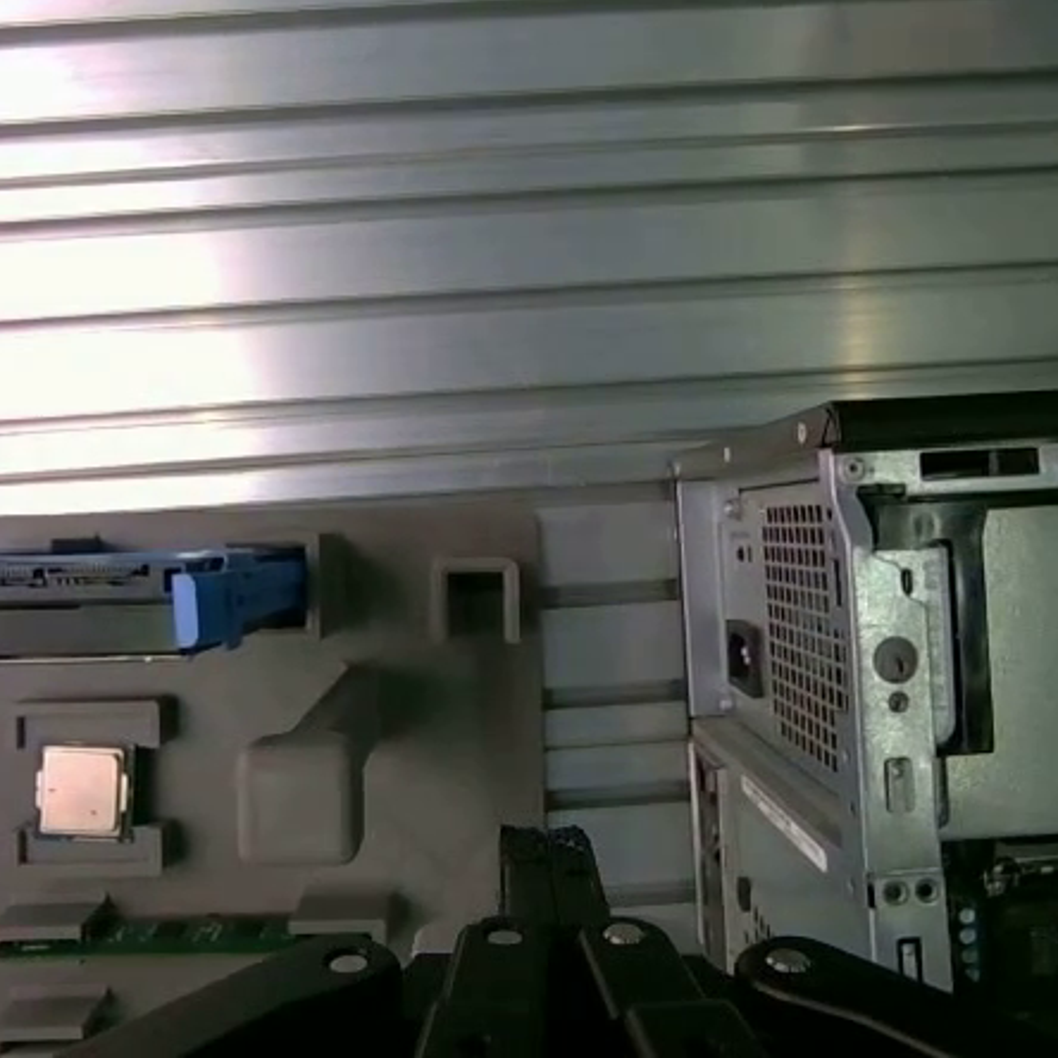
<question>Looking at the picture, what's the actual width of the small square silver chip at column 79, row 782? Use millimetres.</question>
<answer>33 mm</answer>
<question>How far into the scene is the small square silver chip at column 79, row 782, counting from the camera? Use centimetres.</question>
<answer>34.6 cm</answer>
